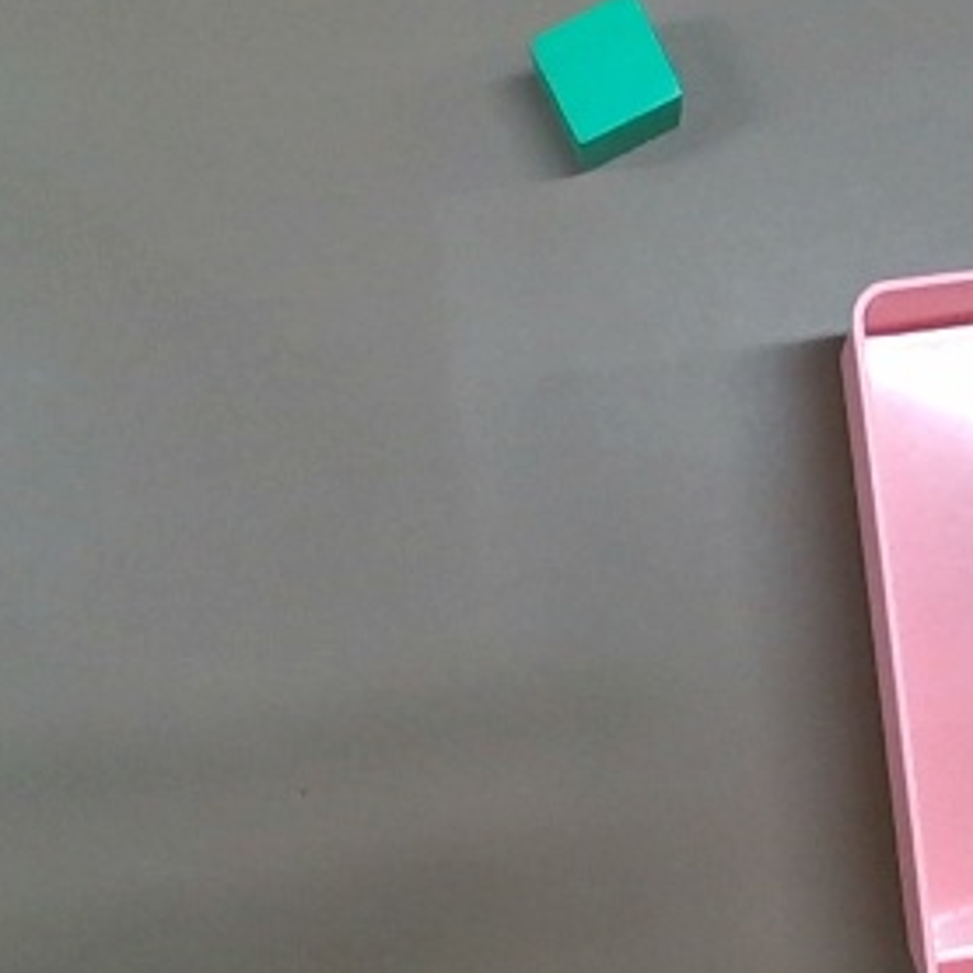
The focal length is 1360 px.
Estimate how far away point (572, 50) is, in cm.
56.8
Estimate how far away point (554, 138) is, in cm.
61.9
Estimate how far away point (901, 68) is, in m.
0.616
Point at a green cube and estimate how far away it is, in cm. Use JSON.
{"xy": [603, 68], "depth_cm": 56.9}
